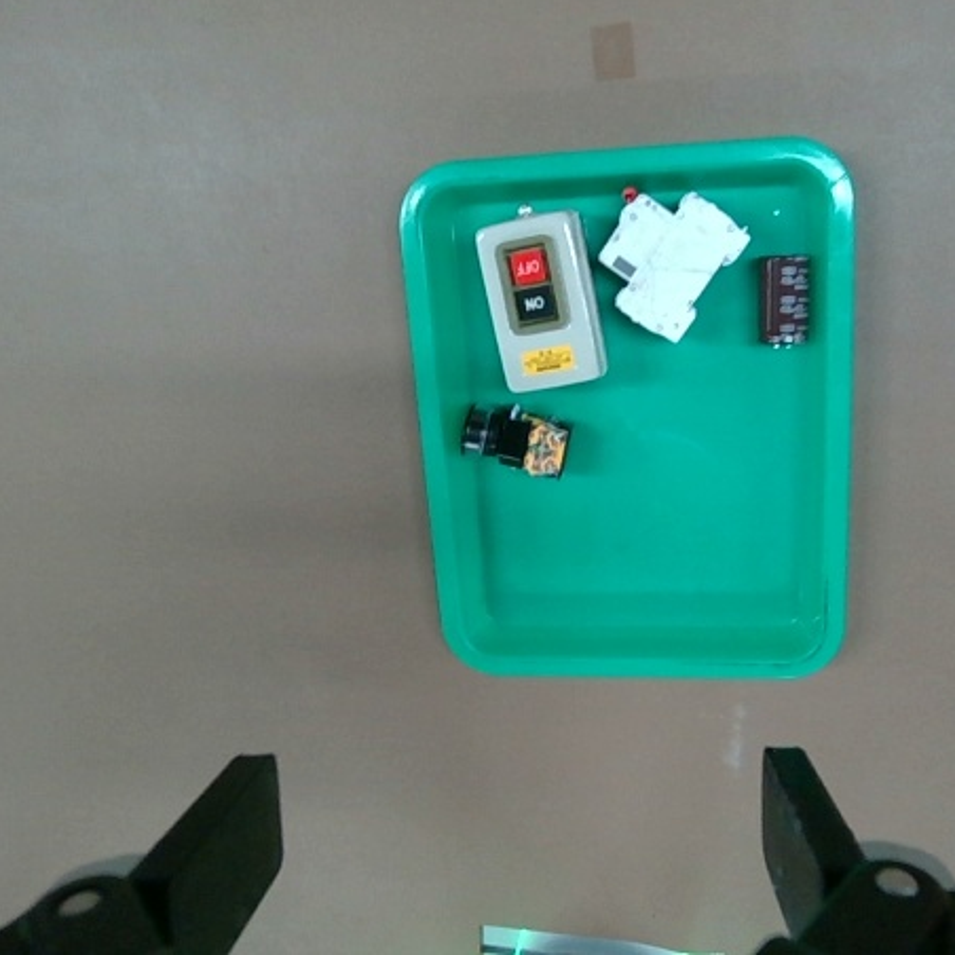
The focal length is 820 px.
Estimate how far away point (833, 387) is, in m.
0.477
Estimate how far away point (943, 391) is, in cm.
49.5
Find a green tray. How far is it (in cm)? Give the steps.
Pixel: (685, 548)
Opposite edges: (626, 148), (626, 675)
Span in pixels = 675 - 148 = 527 px
Real span ~ 33.2 cm
Depth = focal length * real span / span in pixels = 820 * 33.2 / 527 = 51.7 cm
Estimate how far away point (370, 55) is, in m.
0.488
